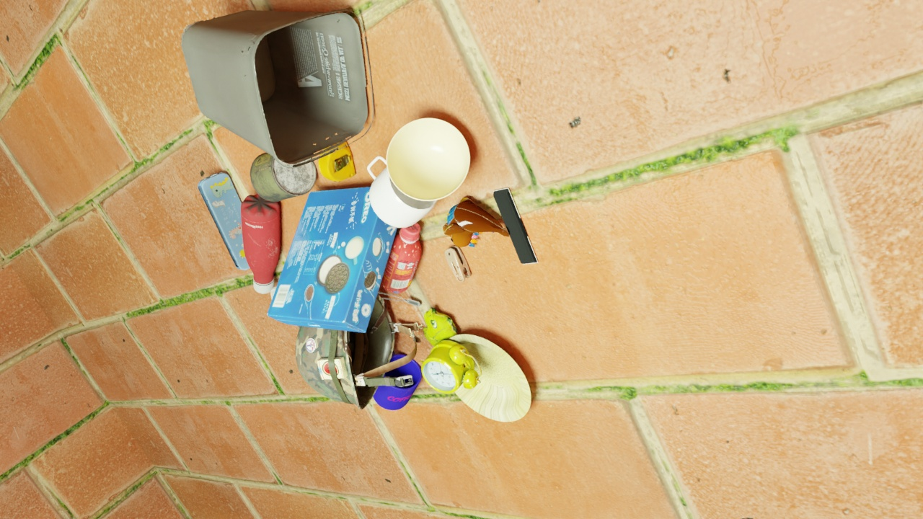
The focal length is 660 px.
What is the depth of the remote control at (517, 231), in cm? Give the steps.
Edge pixels: (499, 189), (530, 263)
Actual span across the line of sight ~ 11.9 cm
Span in the image = sqrt((530 - 499)**2 + (263 - 189)**2) = 80 px
Distance from the camera = focal length * actual span / span in the image = 660 * 11.9 / 80 = 98.2 cm
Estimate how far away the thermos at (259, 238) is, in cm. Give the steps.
Edge pixels: (257, 194), (261, 293)
Actual span across the line of sight ~ 20.1 cm
Span in the image = sqrt((261 - 257)**2 + (293 - 194)**2) = 99 px
Distance from the camera = focal length * actual span / span in the image = 660 * 20.1 / 99 = 134.0 cm
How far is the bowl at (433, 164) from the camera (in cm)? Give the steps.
Edge pixels: (385, 157), (470, 157)
Actual span across the line of sight ~ 12.4 cm
Span in the image = 470 - 385 = 85 px
Distance from the camera = focal length * actual span / span in the image = 660 * 12.4 / 85 = 96.3 cm
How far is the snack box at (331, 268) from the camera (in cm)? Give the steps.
Edge pixels: (358, 187), (315, 327)
Actual span across the line of sight ~ 24.3 cm
Span in the image = sqrt((358 - 315)**2 + (327 - 187)**2) = 146 px
Distance from the camera = focal length * actual span / span in the image = 660 * 24.3 / 146 = 109.8 cm
